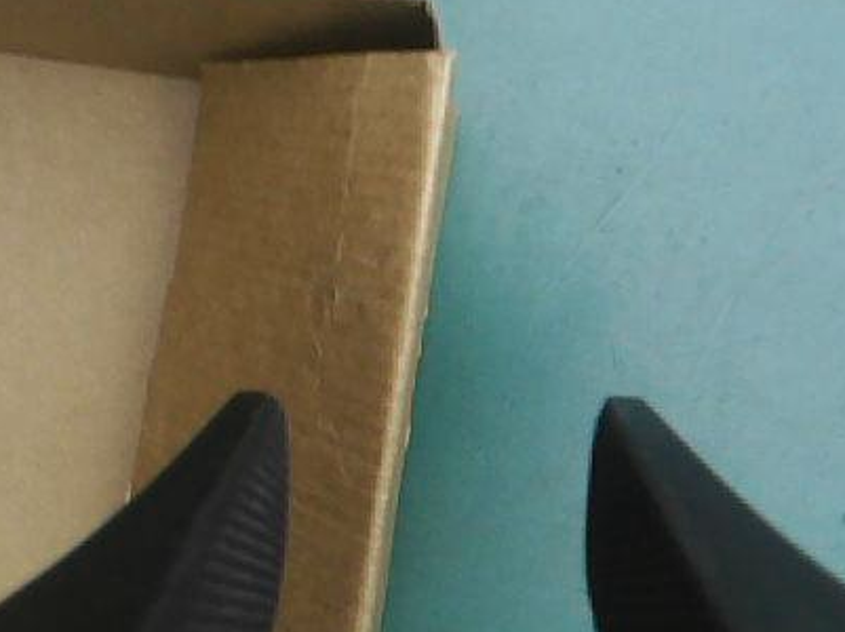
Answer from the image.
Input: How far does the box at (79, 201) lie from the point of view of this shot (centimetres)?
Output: About 30.0 cm
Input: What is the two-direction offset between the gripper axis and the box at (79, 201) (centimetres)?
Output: Left by 10.2 cm, down by 3.4 cm
